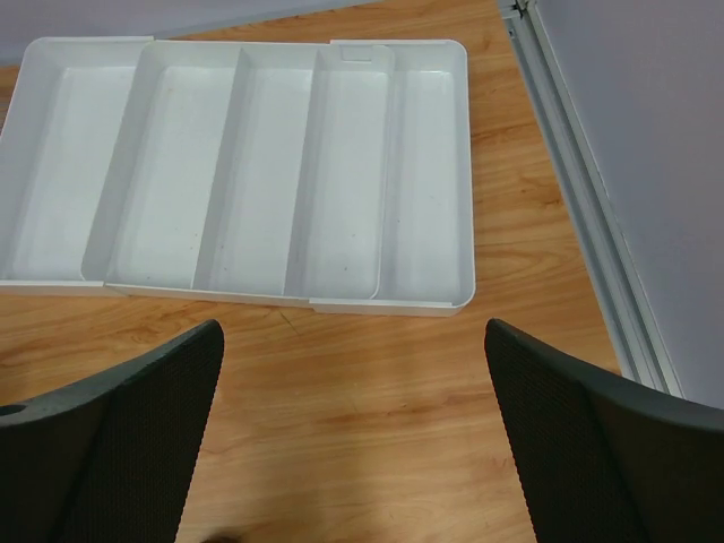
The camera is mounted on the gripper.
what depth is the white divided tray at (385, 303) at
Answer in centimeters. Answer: 35.5 centimeters
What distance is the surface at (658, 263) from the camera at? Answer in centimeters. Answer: 40.6 centimeters
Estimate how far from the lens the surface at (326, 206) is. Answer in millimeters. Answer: 426 millimeters
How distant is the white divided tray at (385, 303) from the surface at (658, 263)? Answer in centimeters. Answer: 26.7 centimeters
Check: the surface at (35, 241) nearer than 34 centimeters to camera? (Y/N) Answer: N
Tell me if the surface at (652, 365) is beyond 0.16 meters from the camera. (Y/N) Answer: Y
